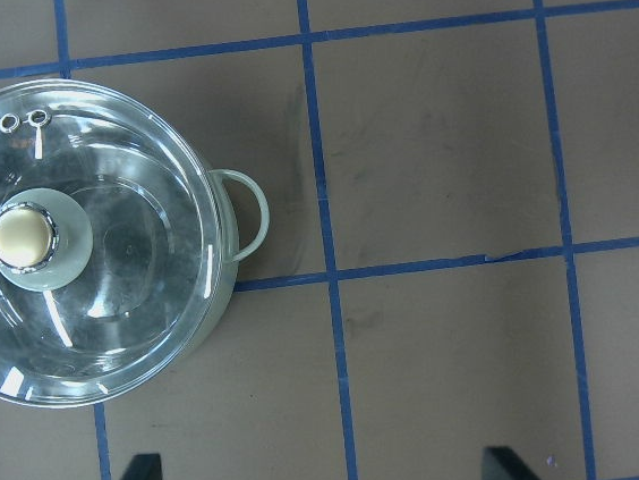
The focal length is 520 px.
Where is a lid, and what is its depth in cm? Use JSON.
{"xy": [68, 241], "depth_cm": 34.3}
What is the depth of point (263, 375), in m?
0.519
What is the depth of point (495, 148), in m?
0.521
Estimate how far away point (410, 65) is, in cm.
52.1
